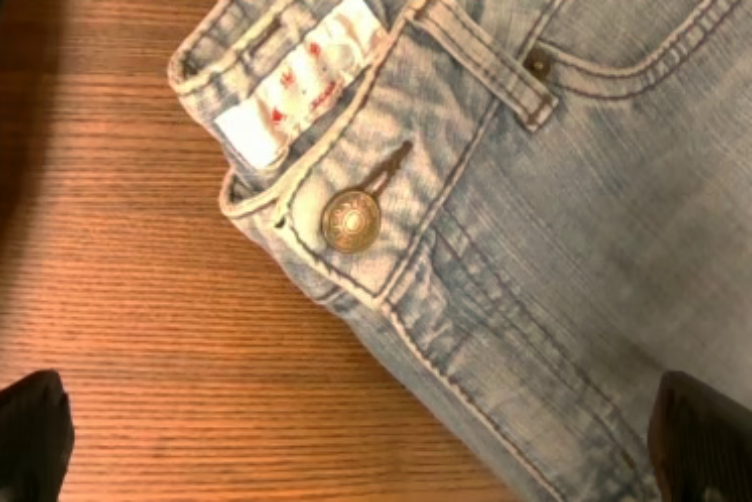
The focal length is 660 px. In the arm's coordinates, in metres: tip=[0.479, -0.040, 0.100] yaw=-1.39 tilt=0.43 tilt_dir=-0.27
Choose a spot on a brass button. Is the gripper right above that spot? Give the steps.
Brass button: at (353, 214)
Where the gripper would land: (300, 273)
Gap right in the image ≈ 0.015 m
Gap up in the image ≈ 0.017 m
Image right, in the arm's axes = (cos(yaw), sin(yaw)) = (cos(-1.39), sin(-1.39)) = (0.180, -0.984)
Image up, in the arm's axes = (-sin(yaw), cos(yaw)) = (0.984, 0.180)
Move = gap right × image right + gap up × image up = 0.015 × (0.180, -0.984) + 0.017 × (0.984, 0.180) = (0.019, -0.012) m
Target = tip + move = (0.479, -0.040) + (0.019, -0.012) = (0.498, -0.052) m
Length of the move = √(0.019² + (-0.012)²) = 0.022 m
Lined up (within 0.02 m)? 0.022 ≥ 0.02, so no
